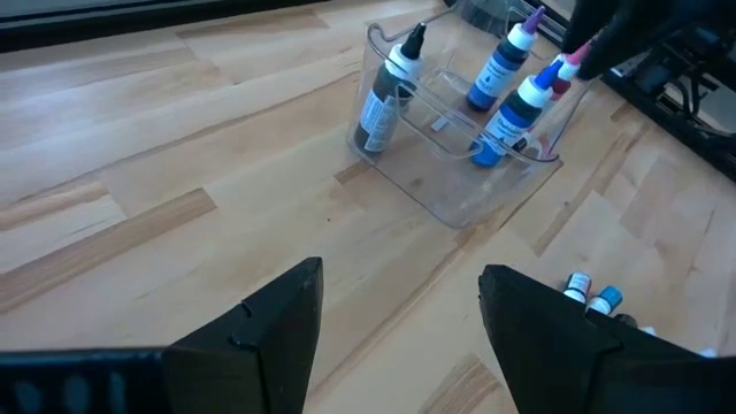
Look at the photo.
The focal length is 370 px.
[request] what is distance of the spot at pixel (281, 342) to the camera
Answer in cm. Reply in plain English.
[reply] The camera is separated from the spot at pixel (281, 342) by 6.7 cm.
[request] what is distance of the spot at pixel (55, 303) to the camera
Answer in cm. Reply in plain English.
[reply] The camera is separated from the spot at pixel (55, 303) by 21.3 cm.
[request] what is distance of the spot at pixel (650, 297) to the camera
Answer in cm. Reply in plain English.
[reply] The camera is separated from the spot at pixel (650, 297) by 37.3 cm.
